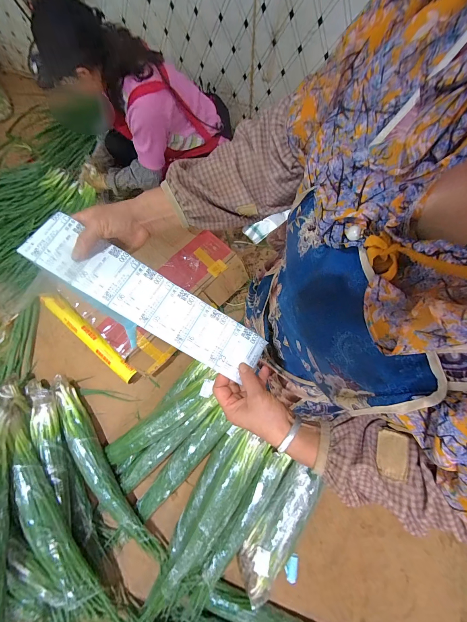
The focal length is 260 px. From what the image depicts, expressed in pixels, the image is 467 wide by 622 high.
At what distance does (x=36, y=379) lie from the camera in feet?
3.838

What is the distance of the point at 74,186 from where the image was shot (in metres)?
1.332

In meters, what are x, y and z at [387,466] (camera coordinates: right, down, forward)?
(0.161, 0.162, 0.274)

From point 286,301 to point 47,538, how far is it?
1.153 metres

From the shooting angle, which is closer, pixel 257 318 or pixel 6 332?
pixel 257 318

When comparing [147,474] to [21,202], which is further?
[21,202]

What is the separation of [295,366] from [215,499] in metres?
0.779

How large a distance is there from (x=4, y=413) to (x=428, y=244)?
4.207ft

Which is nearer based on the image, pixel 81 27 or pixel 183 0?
pixel 81 27

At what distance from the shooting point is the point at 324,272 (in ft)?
0.760

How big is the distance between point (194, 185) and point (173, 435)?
3.302 ft

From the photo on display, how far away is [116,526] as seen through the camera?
100.4 cm

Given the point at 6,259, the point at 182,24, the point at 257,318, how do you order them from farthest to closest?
the point at 6,259 → the point at 182,24 → the point at 257,318

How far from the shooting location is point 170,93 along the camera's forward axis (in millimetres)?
868

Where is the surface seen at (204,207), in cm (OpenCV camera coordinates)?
(-3.7, -13.2, 33.6)

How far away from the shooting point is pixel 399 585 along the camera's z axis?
99.3 cm

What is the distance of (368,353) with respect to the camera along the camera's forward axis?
20.5 centimetres

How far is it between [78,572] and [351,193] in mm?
1297

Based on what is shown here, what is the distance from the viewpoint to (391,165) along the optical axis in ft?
0.626

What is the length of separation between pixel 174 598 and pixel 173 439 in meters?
0.493

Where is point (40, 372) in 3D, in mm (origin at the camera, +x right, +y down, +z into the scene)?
(-872, 279, 1185)

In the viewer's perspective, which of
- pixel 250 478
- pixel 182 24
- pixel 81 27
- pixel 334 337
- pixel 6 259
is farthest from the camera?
pixel 6 259

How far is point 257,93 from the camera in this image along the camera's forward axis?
127.9cm
